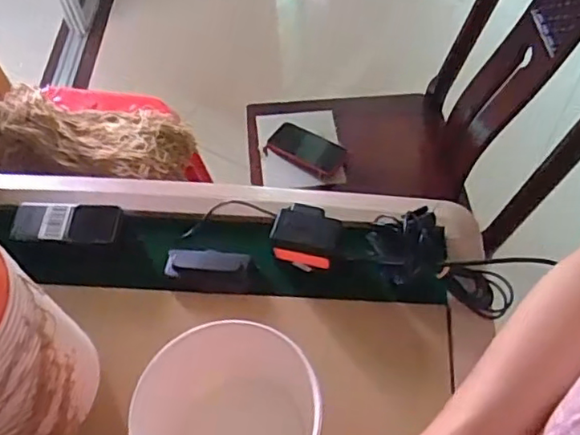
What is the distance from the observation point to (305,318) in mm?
686

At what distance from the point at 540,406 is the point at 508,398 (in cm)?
2.1

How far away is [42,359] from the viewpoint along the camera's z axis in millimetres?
529

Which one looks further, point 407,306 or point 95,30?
point 95,30

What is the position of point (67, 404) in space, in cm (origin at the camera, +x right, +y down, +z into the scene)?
(-22.3, 18.8, 59.9)

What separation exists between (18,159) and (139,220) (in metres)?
0.378

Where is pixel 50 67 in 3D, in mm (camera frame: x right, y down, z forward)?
(-866, -540, 2160)

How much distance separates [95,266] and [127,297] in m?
0.054

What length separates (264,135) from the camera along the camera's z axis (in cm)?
125.5

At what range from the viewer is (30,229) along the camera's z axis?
729mm

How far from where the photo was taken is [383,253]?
2.283ft

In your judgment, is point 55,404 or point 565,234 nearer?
point 55,404

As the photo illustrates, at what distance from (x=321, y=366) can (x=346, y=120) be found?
76.1 centimetres

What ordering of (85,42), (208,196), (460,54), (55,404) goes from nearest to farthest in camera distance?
(55,404) → (208,196) → (460,54) → (85,42)

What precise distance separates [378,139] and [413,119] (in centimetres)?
8.7

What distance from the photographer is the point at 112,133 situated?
3.347 feet

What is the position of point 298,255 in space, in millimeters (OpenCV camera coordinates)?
(10, 45, 702)

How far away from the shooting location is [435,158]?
1322 millimetres

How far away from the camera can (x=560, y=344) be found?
1.329 ft

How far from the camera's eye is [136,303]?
72.1 cm

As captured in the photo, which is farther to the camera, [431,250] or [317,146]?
[317,146]

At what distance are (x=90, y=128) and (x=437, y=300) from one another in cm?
66.7

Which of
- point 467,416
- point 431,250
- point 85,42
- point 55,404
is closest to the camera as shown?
point 467,416
